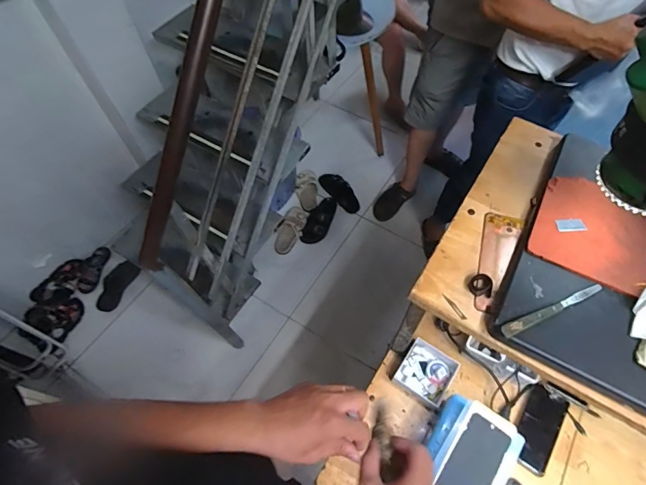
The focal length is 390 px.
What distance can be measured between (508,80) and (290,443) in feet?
3.455

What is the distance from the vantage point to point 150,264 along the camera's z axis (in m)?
0.887

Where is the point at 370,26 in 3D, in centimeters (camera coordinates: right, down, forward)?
(16.7, -74.6, 134.3)

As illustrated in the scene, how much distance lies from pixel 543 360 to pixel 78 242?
5.365 feet

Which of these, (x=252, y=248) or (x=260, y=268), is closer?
(x=252, y=248)

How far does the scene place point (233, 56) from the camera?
1209 millimetres

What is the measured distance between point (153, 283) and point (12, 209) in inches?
20.00

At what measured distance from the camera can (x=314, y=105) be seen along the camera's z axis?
2.168 m

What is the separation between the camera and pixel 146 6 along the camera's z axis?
1.353 metres

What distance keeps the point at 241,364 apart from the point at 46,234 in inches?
32.52

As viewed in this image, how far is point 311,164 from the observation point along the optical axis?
2.121m

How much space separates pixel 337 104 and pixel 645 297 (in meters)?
2.053

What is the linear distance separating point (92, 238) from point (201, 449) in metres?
1.423

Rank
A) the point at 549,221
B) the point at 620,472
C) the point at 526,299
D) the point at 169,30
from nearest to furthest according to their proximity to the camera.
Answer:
the point at 526,299, the point at 549,221, the point at 620,472, the point at 169,30

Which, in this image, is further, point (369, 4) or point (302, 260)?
point (302, 260)

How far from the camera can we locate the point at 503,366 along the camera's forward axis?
2.409ft

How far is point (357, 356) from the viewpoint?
148.4 cm

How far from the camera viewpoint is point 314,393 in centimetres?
46.5

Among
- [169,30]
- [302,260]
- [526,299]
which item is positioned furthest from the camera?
[302,260]

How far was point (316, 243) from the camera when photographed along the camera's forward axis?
5.814 feet

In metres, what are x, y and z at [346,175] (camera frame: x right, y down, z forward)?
(0.132, -0.354, 2.066)

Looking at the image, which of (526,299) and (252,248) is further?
(252,248)

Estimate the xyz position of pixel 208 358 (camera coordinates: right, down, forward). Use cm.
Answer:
(-42.8, 43.8, 152.3)
